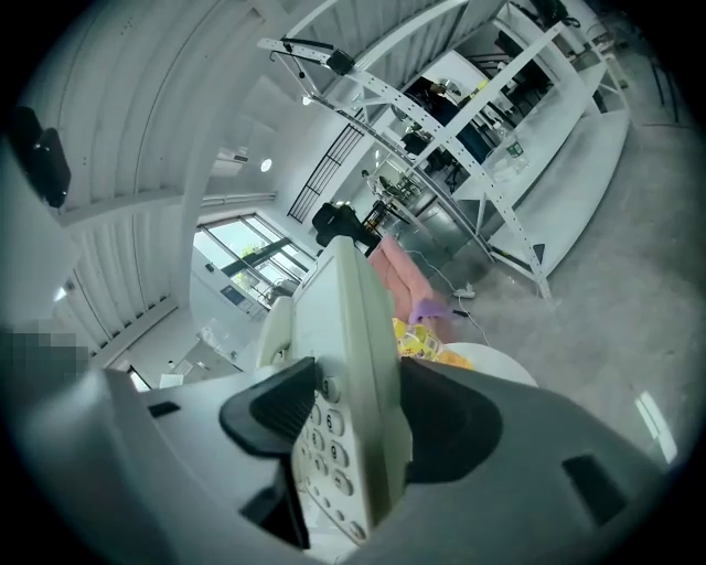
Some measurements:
From the camera, how far is the spot at column 321, row 131, in cm? Number only.
498

From the camera, how far is the spot at column 469, row 320, in cm? Number only.
102

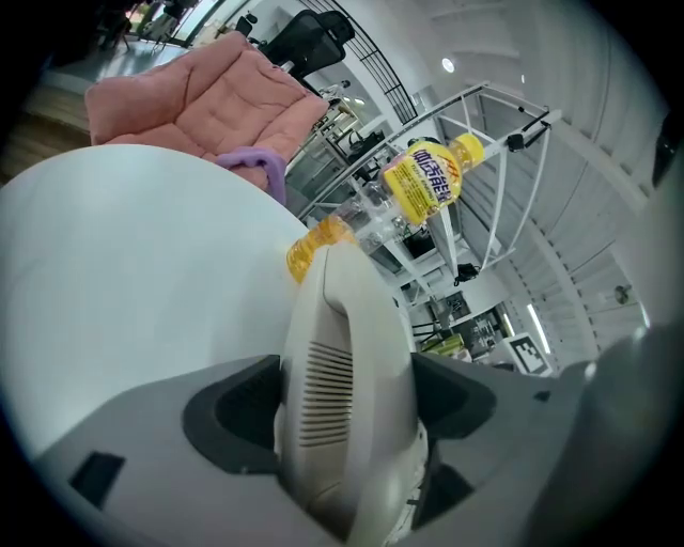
From the camera, how far is the spot at column 374, row 141, in cm? Number only.
224

From the camera, how far is the spot at column 342, row 169, in cm? Number only.
120

